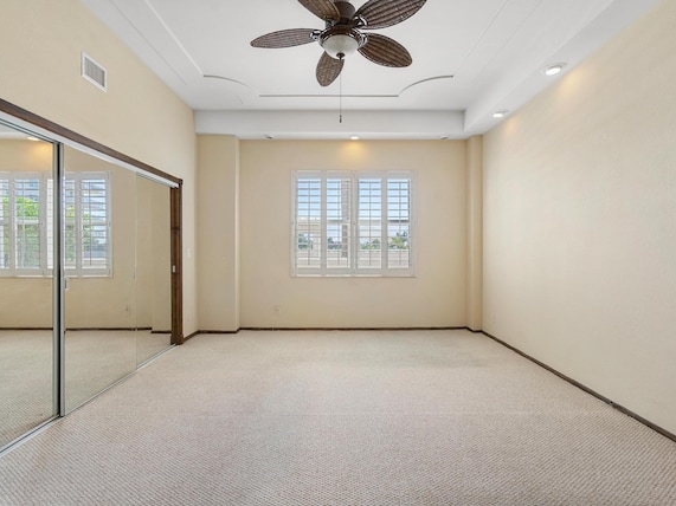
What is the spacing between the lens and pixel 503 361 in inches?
167

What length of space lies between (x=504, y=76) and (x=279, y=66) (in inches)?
95.8

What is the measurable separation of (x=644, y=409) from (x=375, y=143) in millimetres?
4444

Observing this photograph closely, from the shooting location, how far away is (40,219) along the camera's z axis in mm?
2642

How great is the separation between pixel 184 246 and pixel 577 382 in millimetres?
4660

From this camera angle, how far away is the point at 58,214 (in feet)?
9.04

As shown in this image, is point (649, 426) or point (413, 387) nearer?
point (649, 426)

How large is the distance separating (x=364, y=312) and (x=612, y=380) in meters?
3.28

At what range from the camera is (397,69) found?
403 cm

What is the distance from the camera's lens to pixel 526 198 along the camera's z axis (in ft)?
14.4

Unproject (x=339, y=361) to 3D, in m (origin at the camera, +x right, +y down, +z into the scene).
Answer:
(0.01, 1.22, 4.22)

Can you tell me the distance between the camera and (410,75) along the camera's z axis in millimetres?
4195

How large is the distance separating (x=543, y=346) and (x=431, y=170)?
2.96 meters

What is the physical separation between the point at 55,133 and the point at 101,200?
710 millimetres

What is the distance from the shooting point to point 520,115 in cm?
447

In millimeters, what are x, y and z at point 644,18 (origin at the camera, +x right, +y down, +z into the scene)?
(2189, -1679, 2674)

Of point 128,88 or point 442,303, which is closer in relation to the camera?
point 128,88

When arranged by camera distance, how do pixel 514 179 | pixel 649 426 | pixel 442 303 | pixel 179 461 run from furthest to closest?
1. pixel 442 303
2. pixel 514 179
3. pixel 649 426
4. pixel 179 461

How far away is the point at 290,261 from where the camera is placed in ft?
18.7

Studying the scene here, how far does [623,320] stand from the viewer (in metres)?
2.91

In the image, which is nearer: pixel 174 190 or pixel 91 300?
pixel 91 300

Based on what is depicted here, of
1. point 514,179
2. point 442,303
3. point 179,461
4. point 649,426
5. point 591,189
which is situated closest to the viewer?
point 179,461

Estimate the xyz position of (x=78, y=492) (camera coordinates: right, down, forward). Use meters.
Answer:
(-1.36, 1.26, 1.95)
